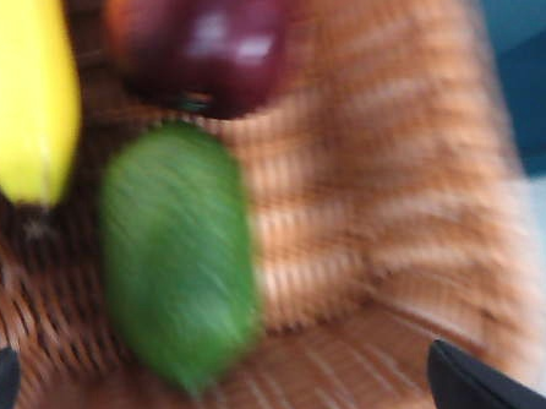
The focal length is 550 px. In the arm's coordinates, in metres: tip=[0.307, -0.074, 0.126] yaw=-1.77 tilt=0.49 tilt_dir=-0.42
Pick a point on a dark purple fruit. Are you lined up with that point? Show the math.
Dark purple fruit: at (198, 17)
Spot straight below the gripper: (212, 343)
Error right in the image ≈ -0.005 m
Error up in the image ≈ 0.096 m
Image right, in the arm's axes = (cos(yaw), sin(yaw)) = (cos(-1.77), sin(-1.77)) = (-0.198, -0.980)
Image up, in the arm's axes = (-sin(yaw), cos(yaw)) = (0.980, -0.198)
Move = error right × image right + error up × image up = -0.005 × (-0.198, -0.980) + 0.096 × (0.980, -0.198) = (0.095, -0.014) m
New position = tip + move = (0.307, -0.074) + (0.095, -0.014) = (0.402, -0.088) m
Length of the move = √(0.095² + (-0.014)²) = 0.096 m
Lined up (within 0.02 m)? 0.096 ≥ 0.02, so no
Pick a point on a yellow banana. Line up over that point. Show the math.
Yellow banana: at (9, 55)
Spot straight below the gripper: (212, 343)
Error right in the image ≈ -0.062 m
Error up in the image ≈ 0.089 m
Image right, in the arm's axes = (cos(yaw), sin(yaw)) = (cos(-1.77), sin(-1.77)) = (-0.198, -0.980)
Image up, in the arm's axes = (-sin(yaw), cos(yaw)) = (0.980, -0.198)
Move = error right × image right + error up × image up = -0.062 × (-0.198, -0.980) + 0.089 × (0.980, -0.198) = (0.099, 0.043) m
New position = tip + move = (0.307, -0.074) + (0.099, 0.043) = (0.406, -0.031) m
Length of the move = √(0.099² + 0.043²) = 0.108 m
Lined up before the move (within 0.02 m)? 0.108 ≥ 0.02, so no
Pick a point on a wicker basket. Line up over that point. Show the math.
Wicker basket: at (376, 178)
Spot straight below the gripper: (212, 343)
Error right in the image ≈ 0.063 m
Error up in the image ≈ 0.057 m
Image right, in the arm's axes = (cos(yaw), sin(yaw)) = (cos(-1.77), sin(-1.77)) = (-0.198, -0.980)
Image up, in the arm's axes = (-sin(yaw), cos(yaw)) = (0.980, -0.198)
Move = error right × image right + error up × image up = 0.063 × (-0.198, -0.980) + 0.057 × (0.980, -0.198) = (0.043, -0.073) m
New position = tip + move = (0.307, -0.074) + (0.043, -0.073) = (0.350, -0.147) m
Length of the move = √(0.043² + (-0.073)²) = 0.085 m
Lined up before the move (within 0.02 m)? 0.085 ≥ 0.02, so no
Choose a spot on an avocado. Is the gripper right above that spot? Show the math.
Avocado: at (179, 255)
Spot straight below the gripper: (212, 343)
Error right in the image ≈ -0.010 m
Error up in the image ≈ 0.026 m
Image right, in the arm's axes = (cos(yaw), sin(yaw)) = (cos(-1.77), sin(-1.77)) = (-0.198, -0.980)
Image up, in the arm's axes = (-sin(yaw), cos(yaw)) = (0.980, -0.198)
Move = error right × image right + error up × image up = -0.010 × (-0.198, -0.980) + 0.026 × (0.980, -0.198) = (0.027, 0.005) m
New position = tip + move = (0.307, -0.074) + (0.027, 0.005) = (0.334, -0.069) m
Length of the move = √(0.027² + 0.005²) = 0.027 m
Lined up (within 0.02 m)? 0.027 ≥ 0.02, so no
